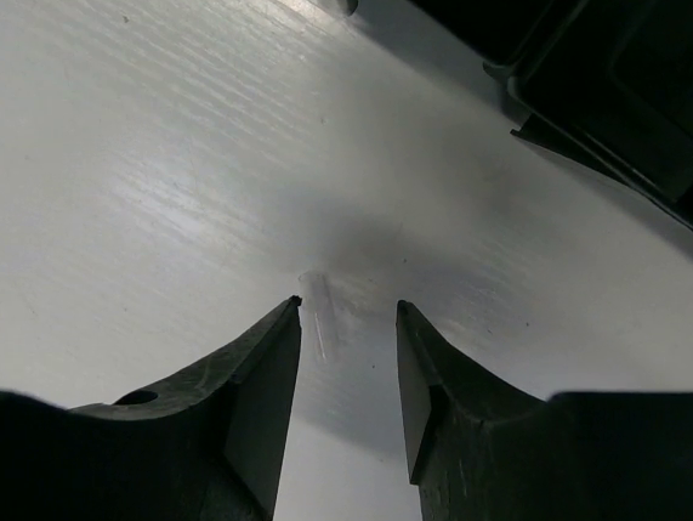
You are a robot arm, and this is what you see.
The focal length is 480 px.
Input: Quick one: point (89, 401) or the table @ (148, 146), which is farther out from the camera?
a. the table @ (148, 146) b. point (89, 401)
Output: b.
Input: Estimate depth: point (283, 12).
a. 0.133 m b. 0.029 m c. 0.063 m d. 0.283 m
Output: a.
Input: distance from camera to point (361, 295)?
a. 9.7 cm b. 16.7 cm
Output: b.
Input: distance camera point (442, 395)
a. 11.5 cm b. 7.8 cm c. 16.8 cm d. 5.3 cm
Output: b.
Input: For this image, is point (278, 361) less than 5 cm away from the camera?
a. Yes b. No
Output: b.
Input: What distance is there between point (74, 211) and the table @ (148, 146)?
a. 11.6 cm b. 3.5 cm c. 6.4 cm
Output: b.
